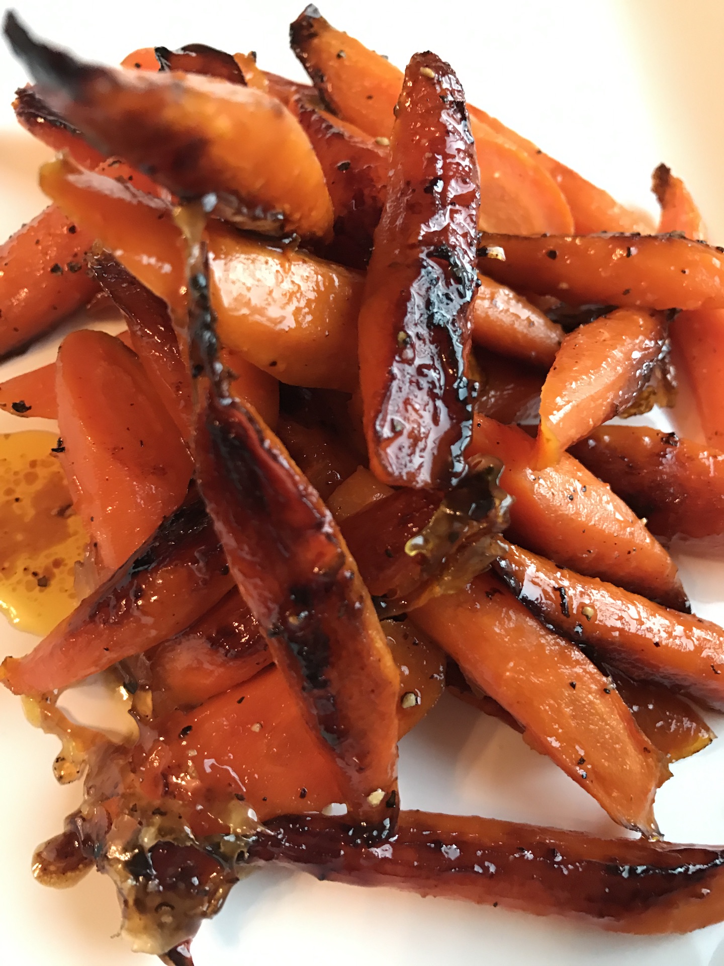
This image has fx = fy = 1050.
1. Next: overall length of the caramelized carrot at (x=421, y=289).
[a] 7 centimetres
[b] 4 centimetres
a
2. With the gripper opened to 4 centimetres, will the caramelized carrot at (x=421, y=289) fit between the fingers?
[a] Yes
[b] No
a
3. Say the depth of the glazed carrot at (x=298, y=583).
[a] 15 centimetres
[b] 10 centimetres
a
